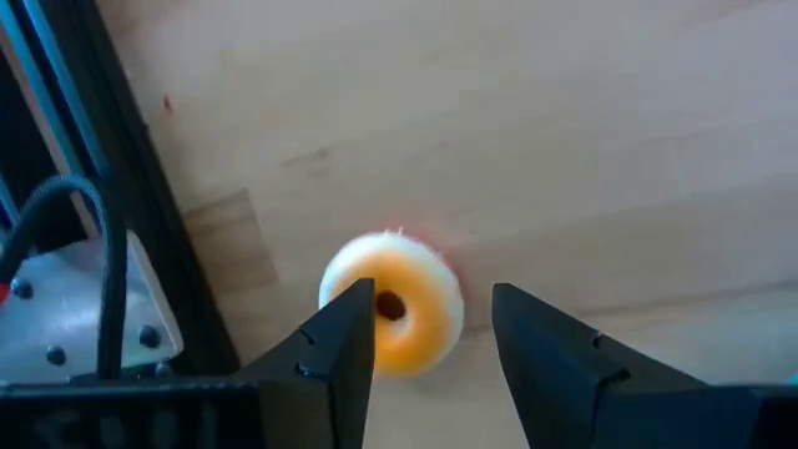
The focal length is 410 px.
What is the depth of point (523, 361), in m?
0.09
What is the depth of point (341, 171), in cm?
13.9
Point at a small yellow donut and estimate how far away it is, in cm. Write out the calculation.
Pixel: (387, 257)
Edge pixels: (346, 244), (444, 355)
Apparent size = √((444 - 346)² + (355 - 244)²) = 148 px
Physical size ≈ 4.9 cm
Depth = focal length · physical size / apparent size = 410 · 4.9 / 148 = 13.6 cm
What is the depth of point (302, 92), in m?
0.14
